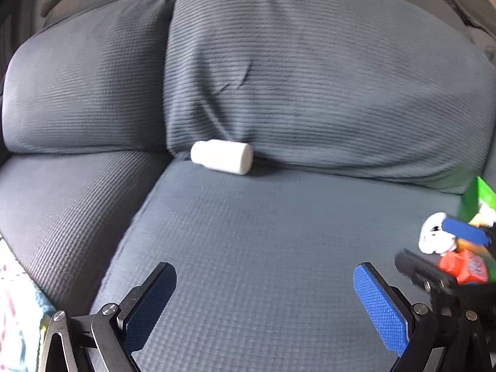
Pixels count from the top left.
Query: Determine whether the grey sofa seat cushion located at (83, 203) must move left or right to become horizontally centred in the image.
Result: right
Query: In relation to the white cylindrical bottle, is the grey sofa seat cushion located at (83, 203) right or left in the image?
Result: left
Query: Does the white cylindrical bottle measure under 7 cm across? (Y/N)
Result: Y
